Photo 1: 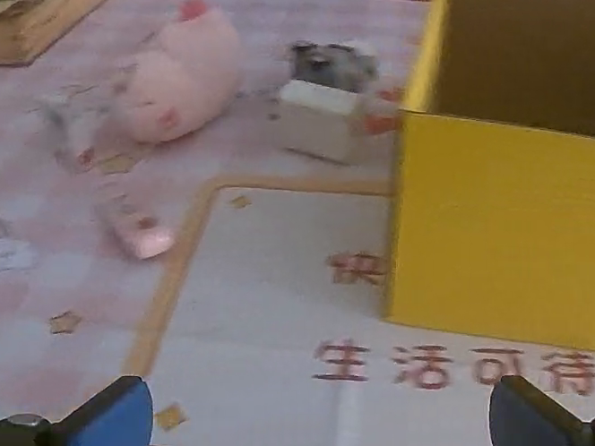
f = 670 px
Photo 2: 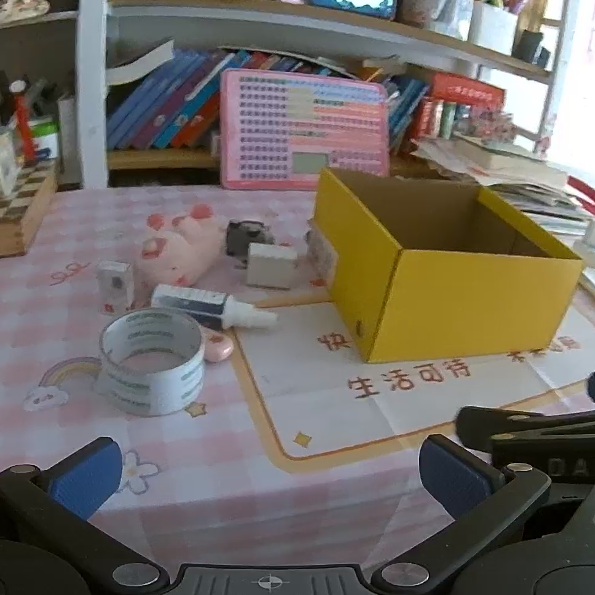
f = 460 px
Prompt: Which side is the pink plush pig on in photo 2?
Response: left

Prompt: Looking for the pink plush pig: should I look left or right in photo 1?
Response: left

